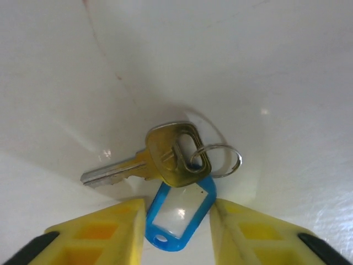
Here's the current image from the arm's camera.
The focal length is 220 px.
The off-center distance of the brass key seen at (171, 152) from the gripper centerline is 0.3 cm to the left.
